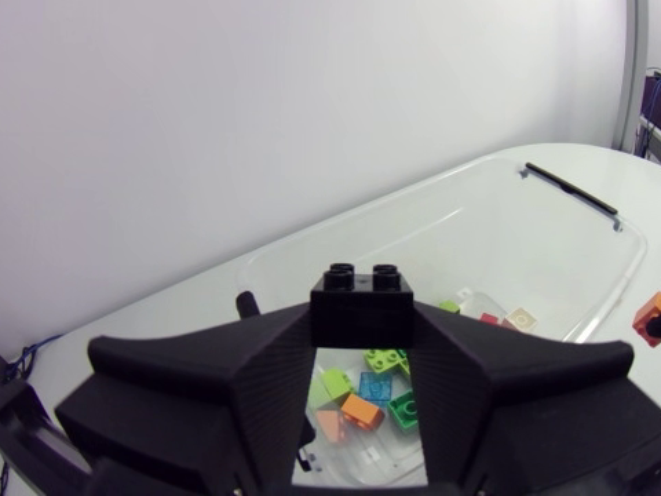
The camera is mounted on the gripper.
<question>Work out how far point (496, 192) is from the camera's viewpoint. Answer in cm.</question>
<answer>29.0 cm or so.</answer>
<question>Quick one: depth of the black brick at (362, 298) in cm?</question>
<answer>It's about 9.7 cm away.</answer>
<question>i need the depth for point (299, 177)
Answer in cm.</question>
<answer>50.5 cm from the camera.</answer>
